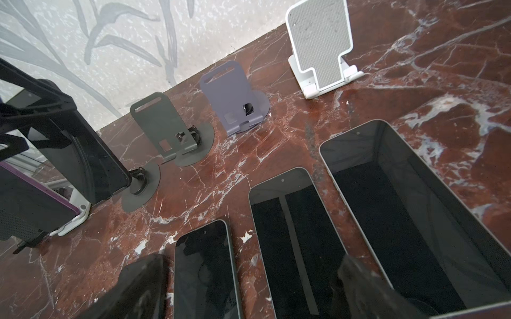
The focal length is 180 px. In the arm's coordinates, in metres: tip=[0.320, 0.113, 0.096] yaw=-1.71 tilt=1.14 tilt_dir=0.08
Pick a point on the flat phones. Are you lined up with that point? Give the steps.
Flat phones: pixel (293, 242)
Going straight down, the gripper lands at: (288, 277)
Offset right in the image ≈ 0.009 m
Offset up in the image ≈ 0.025 m
Image right, in the arm's axes = (cos(yaw), sin(yaw)) = (cos(-1.71), sin(-1.71)) = (-0.139, -0.990)
Image up, in the arm's axes = (-sin(yaw), cos(yaw)) = (0.990, -0.139)
Move = offset right * image right + offset up * image up = 0.009 * (-0.139, -0.990) + 0.025 * (0.990, -0.139) = (0.023, -0.012) m
New position = tip + move = (0.320, 0.113) + (0.023, -0.012) = (0.343, 0.101) m
Distance to move = sqrt(0.023^2 + (-0.012)^2) = 0.026 m
Lined up (within 0.02 m)? 0.026 >= 0.02, so no
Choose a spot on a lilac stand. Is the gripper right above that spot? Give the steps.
Lilac stand: pixel (229, 93)
Going straight down, the gripper lands at: (288, 277)
Offset right in the image ≈ -0.035 m
Offset up in the image ≈ 0.190 m
Image right, in the arm's axes = (cos(yaw), sin(yaw)) = (cos(-1.71), sin(-1.71)) = (-0.139, -0.990)
Image up, in the arm's axes = (-sin(yaw), cos(yaw)) = (0.990, -0.139)
Move = offset right * image right + offset up * image up = -0.035 * (-0.139, -0.990) + 0.190 * (0.990, -0.139) = (0.193, 0.008) m
New position = tip + move = (0.320, 0.113) + (0.193, 0.008) = (0.513, 0.121) m
Distance to move = sqrt(0.193^2 + 0.008^2) = 0.193 m
Lined up (within 0.02 m)? 0.193 >= 0.02, so no
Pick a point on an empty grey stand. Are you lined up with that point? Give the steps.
Empty grey stand: pixel (163, 121)
Going straight down, the gripper lands at: (288, 277)
Offset right in the image ≈ -0.127 m
Offset up in the image ≈ 0.168 m
Image right, in the arm's axes = (cos(yaw), sin(yaw)) = (cos(-1.71), sin(-1.71)) = (-0.139, -0.990)
Image up, in the arm's axes = (-sin(yaw), cos(yaw)) = (0.990, -0.139)
Move = offset right * image right + offset up * image up = -0.127 * (-0.139, -0.990) + 0.168 * (0.990, -0.139) = (0.184, 0.102) m
New position = tip + move = (0.320, 0.113) + (0.184, 0.102) = (0.504, 0.215) m
Distance to move = sqrt(0.184^2 + 0.102^2) = 0.210 m
Lined up (within 0.02 m)? 0.210 >= 0.02, so no
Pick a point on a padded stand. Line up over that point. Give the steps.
Padded stand: pixel (321, 41)
Going straight down, the gripper lands at: (288, 277)
Offset right in the image ≈ 0.086 m
Offset up in the image ≈ 0.219 m
Image right, in the arm's axes = (cos(yaw), sin(yaw)) = (cos(-1.71), sin(-1.71)) = (-0.139, -0.990)
Image up, in the arm's axes = (-sin(yaw), cos(yaw)) = (0.990, -0.139)
Move = offset right * image right + offset up * image up = 0.086 * (-0.139, -0.990) + 0.219 * (0.990, -0.139) = (0.205, -0.116) m
New position = tip + move = (0.320, 0.113) + (0.205, -0.116) = (0.525, -0.003) m
Distance to move = sqrt(0.205^2 + (-0.116)^2) = 0.236 m
Lined up before moving (within 0.02 m)? 0.236 >= 0.02, so no
